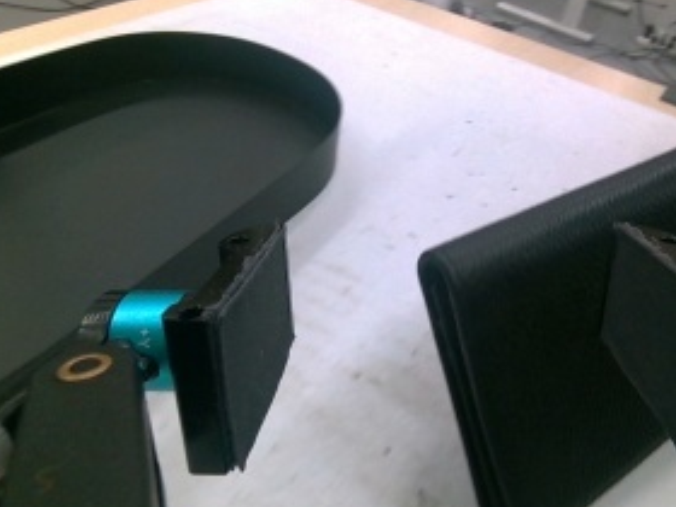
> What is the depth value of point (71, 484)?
It's roughly 0.052 metres from the lens.
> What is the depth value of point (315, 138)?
It's roughly 0.298 metres from the lens.
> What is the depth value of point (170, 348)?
It's roughly 0.076 metres from the lens.
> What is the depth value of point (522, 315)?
It's roughly 0.139 metres from the lens.
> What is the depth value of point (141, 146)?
It's roughly 0.288 metres from the lens.
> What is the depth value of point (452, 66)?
It's roughly 0.410 metres from the lens.
